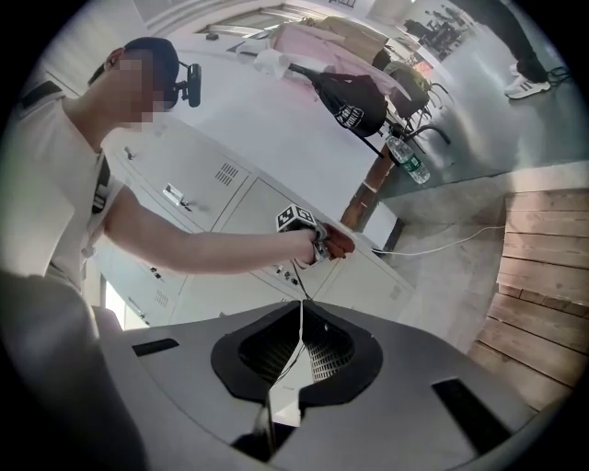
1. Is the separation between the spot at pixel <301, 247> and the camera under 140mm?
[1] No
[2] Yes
[1] No
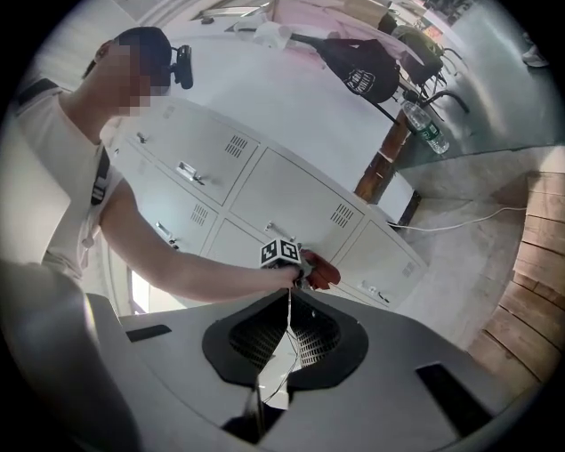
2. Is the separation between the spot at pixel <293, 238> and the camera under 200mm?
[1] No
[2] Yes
[1] No
